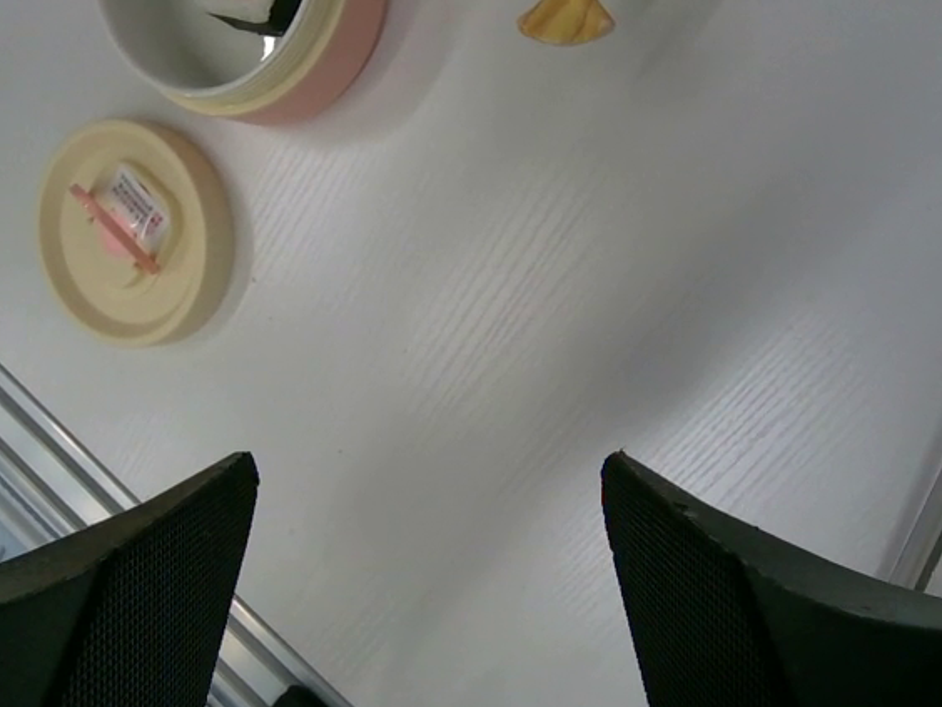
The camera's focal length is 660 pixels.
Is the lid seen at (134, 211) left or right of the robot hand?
Should be left.
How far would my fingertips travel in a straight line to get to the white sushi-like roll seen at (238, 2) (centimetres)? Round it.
Estimated at 23 cm.
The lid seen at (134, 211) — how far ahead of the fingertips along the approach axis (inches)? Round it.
Approximately 8 in.
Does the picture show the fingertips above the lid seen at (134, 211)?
No.
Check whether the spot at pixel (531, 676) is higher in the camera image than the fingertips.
No.
